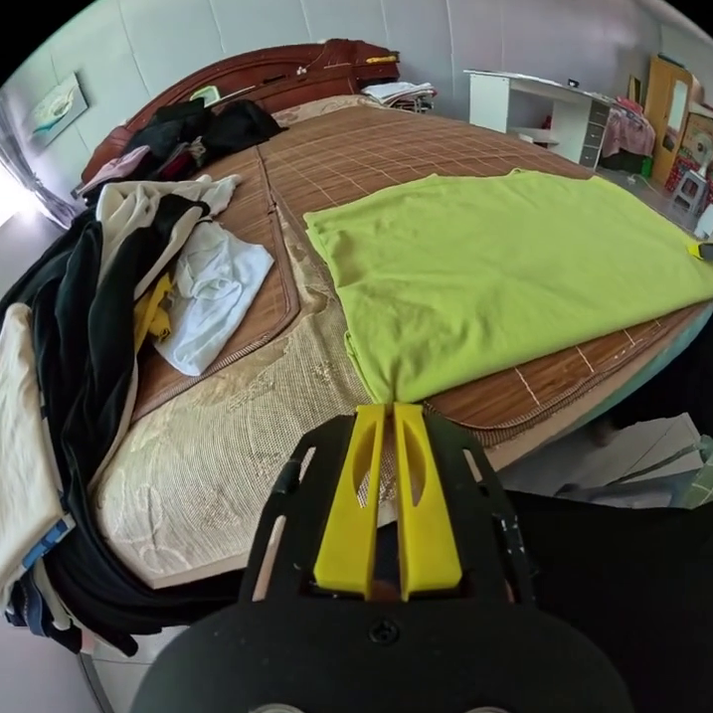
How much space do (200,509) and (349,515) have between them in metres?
0.17

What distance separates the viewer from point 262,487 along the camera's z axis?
0.554ft

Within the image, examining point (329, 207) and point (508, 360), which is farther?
point (329, 207)

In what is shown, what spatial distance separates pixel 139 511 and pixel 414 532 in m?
0.24

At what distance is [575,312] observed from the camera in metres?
0.20

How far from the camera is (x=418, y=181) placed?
17.71 inches

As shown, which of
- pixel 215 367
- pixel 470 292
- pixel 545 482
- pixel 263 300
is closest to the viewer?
pixel 470 292

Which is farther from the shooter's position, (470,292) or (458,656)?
(470,292)

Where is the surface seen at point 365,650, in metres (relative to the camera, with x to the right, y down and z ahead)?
(0.000, 0.053, 0.033)

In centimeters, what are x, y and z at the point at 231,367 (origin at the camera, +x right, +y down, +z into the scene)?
(-12.0, 0.7, 25.8)

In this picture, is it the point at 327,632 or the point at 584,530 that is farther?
the point at 584,530

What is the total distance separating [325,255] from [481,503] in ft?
1.05

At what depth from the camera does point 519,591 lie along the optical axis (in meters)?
0.04

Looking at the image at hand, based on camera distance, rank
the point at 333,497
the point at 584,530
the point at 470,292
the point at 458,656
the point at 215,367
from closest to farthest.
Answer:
the point at 458,656
the point at 333,497
the point at 584,530
the point at 470,292
the point at 215,367

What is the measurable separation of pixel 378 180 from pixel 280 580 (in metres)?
0.62

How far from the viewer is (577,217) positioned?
328 millimetres

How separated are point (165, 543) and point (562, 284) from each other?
0.43m

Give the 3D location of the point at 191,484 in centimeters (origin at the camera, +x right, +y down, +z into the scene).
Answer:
(-12.5, 8.8, 17.4)

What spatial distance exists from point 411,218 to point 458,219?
6.5 cm

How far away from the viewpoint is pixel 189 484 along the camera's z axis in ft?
0.57

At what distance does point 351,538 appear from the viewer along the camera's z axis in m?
0.06

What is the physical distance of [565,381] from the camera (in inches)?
6.90

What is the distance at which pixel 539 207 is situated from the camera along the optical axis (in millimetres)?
355
